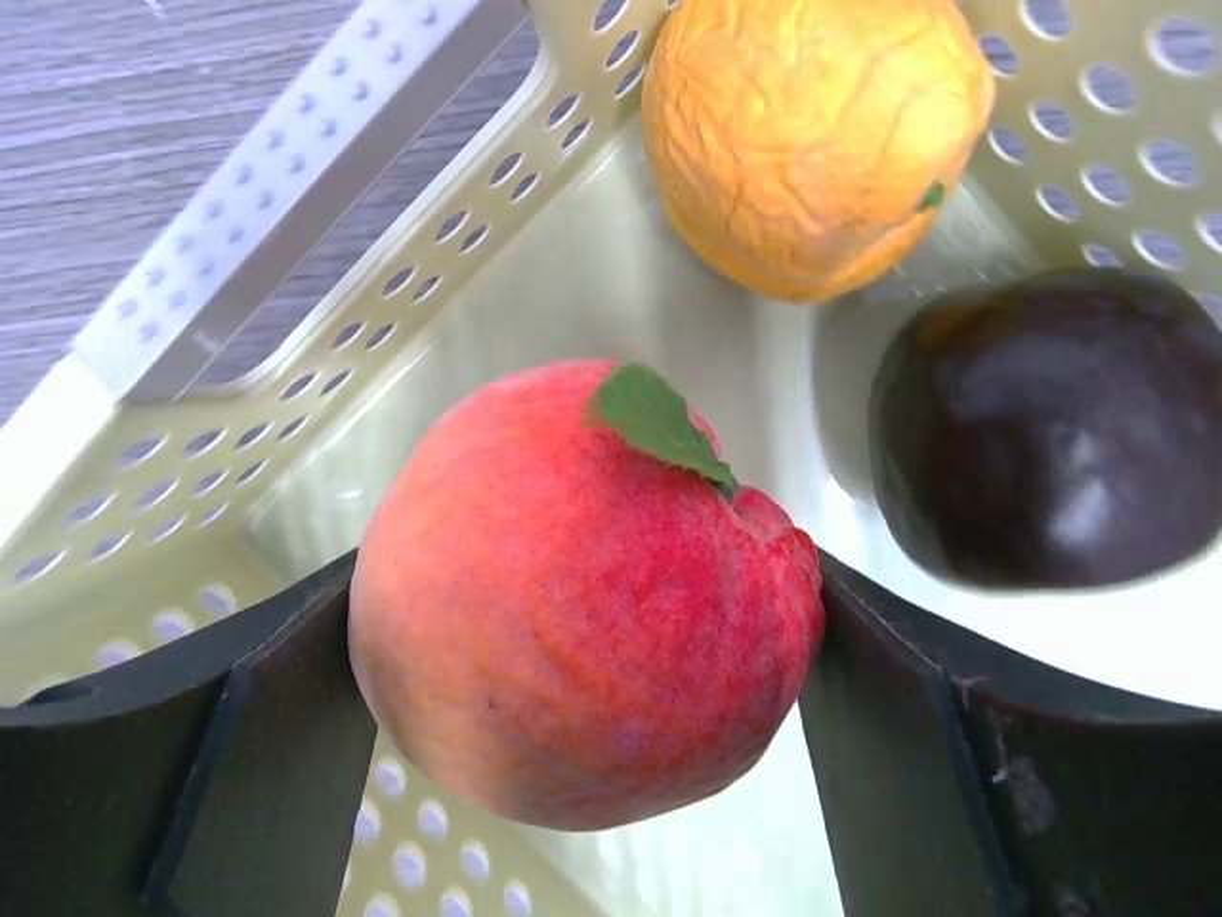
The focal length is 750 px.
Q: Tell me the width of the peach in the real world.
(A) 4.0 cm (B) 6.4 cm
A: (B)
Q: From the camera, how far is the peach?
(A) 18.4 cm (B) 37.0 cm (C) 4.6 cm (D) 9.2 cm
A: (D)
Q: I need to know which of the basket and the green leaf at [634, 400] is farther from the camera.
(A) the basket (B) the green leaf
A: (A)
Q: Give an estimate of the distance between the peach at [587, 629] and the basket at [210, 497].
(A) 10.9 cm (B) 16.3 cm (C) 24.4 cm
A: (A)
